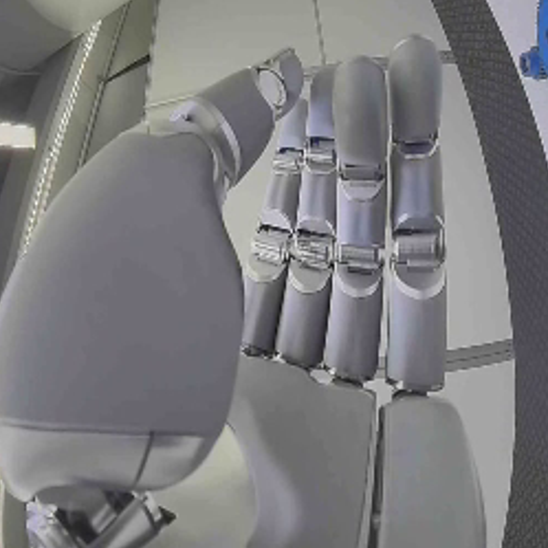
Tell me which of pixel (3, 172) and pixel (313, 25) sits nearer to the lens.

That would be pixel (313, 25).

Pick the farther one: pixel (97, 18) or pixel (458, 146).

Pixel (97, 18) lies farther out.

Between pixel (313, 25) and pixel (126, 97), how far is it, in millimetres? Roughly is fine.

About 1198 millimetres.

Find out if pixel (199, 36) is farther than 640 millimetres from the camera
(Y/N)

Y.

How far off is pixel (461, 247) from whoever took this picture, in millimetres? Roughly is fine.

917 millimetres from the camera.

